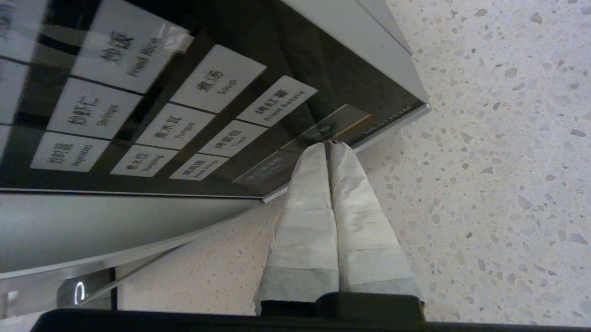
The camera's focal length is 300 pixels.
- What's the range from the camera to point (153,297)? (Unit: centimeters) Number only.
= 32.6
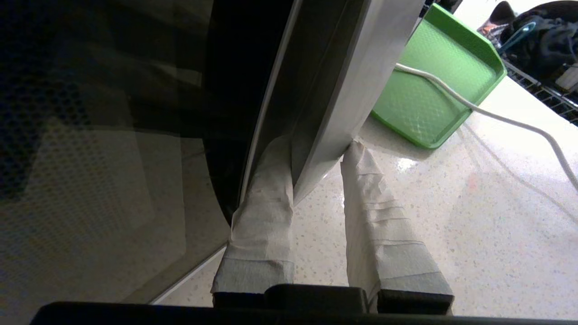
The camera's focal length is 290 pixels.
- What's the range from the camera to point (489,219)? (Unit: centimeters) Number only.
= 33.2
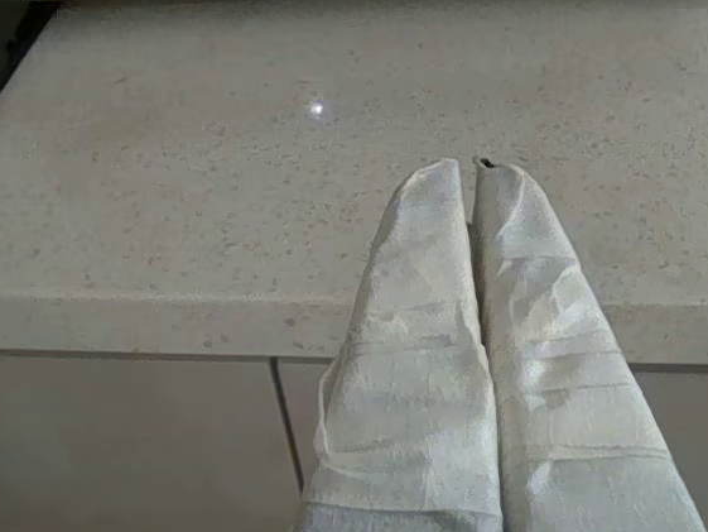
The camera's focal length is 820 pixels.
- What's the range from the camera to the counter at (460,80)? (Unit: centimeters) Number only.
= 40.7
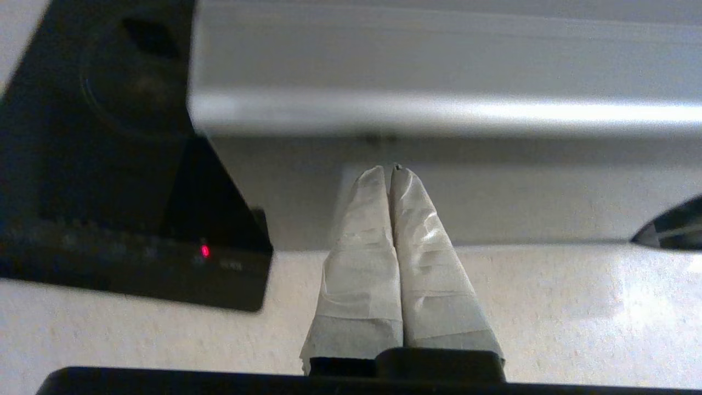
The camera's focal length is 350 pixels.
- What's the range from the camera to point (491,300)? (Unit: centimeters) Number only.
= 35.3
